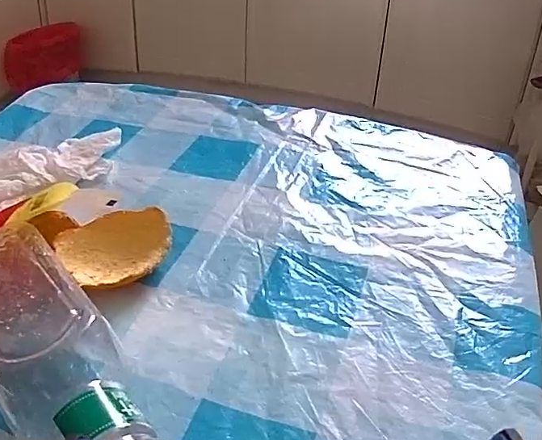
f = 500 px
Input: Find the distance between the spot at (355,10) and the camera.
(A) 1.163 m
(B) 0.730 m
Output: (A)
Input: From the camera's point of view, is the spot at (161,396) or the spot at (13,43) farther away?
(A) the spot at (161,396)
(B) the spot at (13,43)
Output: (B)
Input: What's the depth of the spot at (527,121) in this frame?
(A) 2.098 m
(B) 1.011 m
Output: (B)
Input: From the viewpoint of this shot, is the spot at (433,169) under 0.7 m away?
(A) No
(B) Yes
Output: (B)
